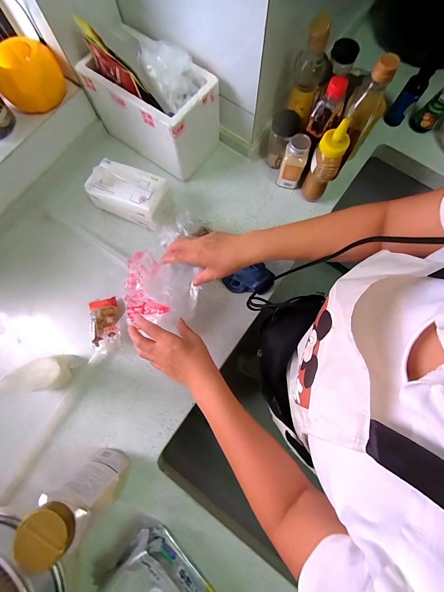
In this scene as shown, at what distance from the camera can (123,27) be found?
1.742ft

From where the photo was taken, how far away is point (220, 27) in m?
0.533

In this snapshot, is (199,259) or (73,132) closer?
(199,259)

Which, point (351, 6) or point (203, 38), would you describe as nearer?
point (203, 38)

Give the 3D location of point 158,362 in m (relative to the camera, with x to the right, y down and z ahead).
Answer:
(-0.098, 0.102, 0.405)

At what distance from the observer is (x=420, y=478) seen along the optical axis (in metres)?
0.139

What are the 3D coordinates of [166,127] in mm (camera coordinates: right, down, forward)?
(-105, -320, 496)

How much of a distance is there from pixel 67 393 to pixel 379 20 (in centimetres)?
123.3

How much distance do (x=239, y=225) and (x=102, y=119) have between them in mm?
424

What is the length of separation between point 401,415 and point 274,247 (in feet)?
0.832

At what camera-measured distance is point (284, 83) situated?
0.596m

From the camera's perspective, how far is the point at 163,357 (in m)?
0.398

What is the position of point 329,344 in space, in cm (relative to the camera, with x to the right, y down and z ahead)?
(11.0, 4.9, 26.8)

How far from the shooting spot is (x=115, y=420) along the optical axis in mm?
524

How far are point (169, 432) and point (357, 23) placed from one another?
1.173m

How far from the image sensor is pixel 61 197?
67.3 cm

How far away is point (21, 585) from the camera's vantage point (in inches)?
12.71

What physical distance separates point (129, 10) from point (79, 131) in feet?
0.847

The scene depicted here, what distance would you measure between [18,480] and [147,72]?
80.4 centimetres

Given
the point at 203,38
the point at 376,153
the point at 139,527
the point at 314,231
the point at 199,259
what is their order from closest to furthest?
the point at 314,231 → the point at 199,259 → the point at 139,527 → the point at 203,38 → the point at 376,153

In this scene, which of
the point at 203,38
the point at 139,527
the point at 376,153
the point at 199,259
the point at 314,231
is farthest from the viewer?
the point at 376,153

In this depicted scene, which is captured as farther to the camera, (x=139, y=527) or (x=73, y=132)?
(x=73, y=132)

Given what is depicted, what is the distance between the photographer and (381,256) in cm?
28.8
